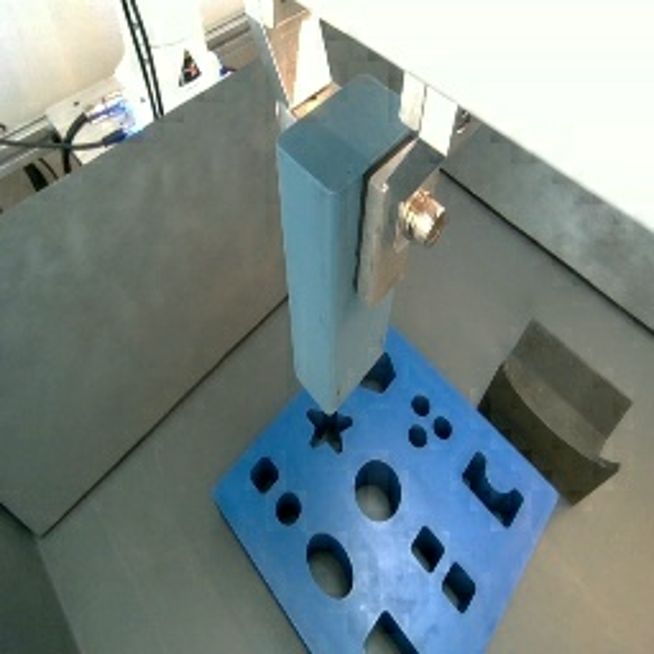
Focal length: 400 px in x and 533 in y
[request] Checking: how far is the spot at pixel (606, 389) from my camera right now, in millimeters? A rough figure will do.
[reply] 436mm
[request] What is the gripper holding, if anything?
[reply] It is holding a long blue-grey block.
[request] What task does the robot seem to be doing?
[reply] Fitting a block into a shape-sorting board
[request] Find the depth of the spot at (333, 259). Answer in millimeters. A rough figure will do.
[reply] 133mm
[request] Could you check if the spot at pixel (249, 205) is closer to the camera than 600mm? Answer yes or no.
[reply] Yes
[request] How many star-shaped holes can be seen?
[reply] One
